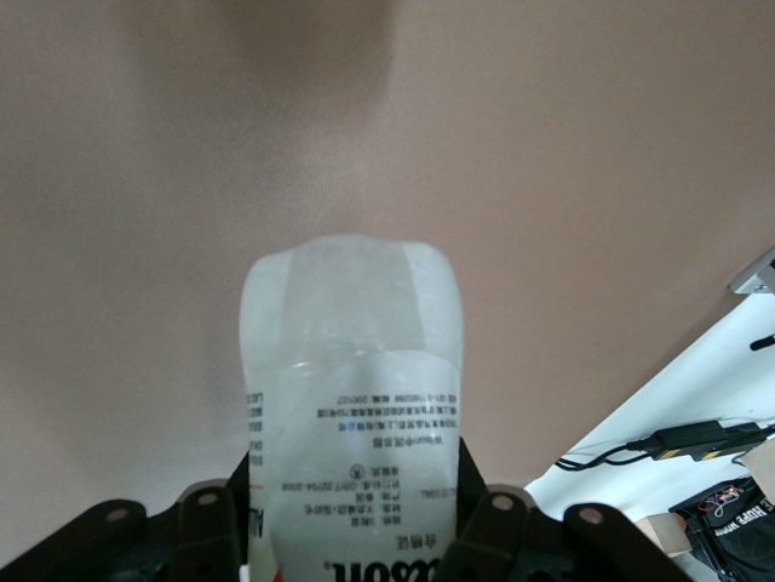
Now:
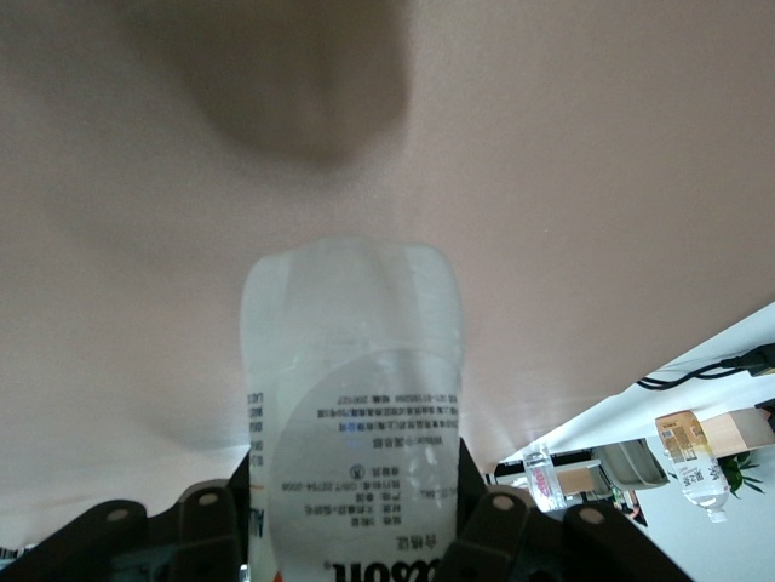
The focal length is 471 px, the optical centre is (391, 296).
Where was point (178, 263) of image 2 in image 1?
[159, 270]
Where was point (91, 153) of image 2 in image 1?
[120, 158]
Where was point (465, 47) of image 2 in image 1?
[405, 117]
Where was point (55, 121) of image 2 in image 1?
[102, 128]
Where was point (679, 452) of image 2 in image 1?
hidden
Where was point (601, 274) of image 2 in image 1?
[511, 327]
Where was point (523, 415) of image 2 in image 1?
hidden
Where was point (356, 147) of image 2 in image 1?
[323, 181]
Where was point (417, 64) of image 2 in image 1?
[372, 124]
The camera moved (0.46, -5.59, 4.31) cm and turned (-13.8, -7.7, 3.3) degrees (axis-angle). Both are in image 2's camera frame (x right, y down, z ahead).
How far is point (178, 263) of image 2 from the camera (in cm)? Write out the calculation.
In image 1: (159, 270)
Lens distortion: small
Without the rotation = (159, 270) rotated by (13.8, 7.7, -3.3) degrees = (222, 169)
Parallax in y = 169 - 263 = -94 px
Pixels from centre = 169 - 296 = -127 px
Depth = (focal length * move down - pixels from centre * move ahead) / parallax = (471 * (-5.59) - (-127) * 4.31) / (-94) = (-2632.89 - (-547.37)) / (-94) = -2085.52 / (-94) = 22.2 cm
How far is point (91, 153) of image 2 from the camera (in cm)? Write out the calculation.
In image 1: (120, 158)
Lens distortion: small
Without the rotation = (120, 158) rotated by (13.8, 7.7, -3.3) degrees = (166, 53)
Parallax in y = 53 - 153 = -100 px
Pixels from centre = 53 - 296 = -243 px
Depth = (focal length * move down - pixels from centre * move ahead) / parallax = (471 * (-5.59) - (-243) * 4.31) / (-100) = (-2632.89 - (-1047.33)) / (-100) = -1585.56 / (-100) = 15.9 cm
